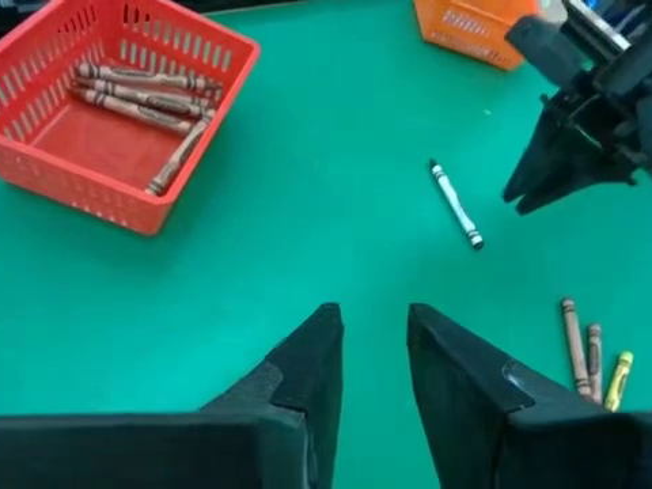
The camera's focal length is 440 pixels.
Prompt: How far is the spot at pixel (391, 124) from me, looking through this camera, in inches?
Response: 15.4 inches.

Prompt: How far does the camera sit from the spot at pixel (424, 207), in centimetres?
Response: 35.1 centimetres.

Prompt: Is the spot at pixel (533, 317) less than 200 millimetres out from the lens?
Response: No.

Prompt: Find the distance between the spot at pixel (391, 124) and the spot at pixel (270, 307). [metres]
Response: 0.215 metres.

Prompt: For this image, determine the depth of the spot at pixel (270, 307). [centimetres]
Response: 25.8 centimetres.

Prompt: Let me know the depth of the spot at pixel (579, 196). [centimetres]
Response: 44.2 centimetres.

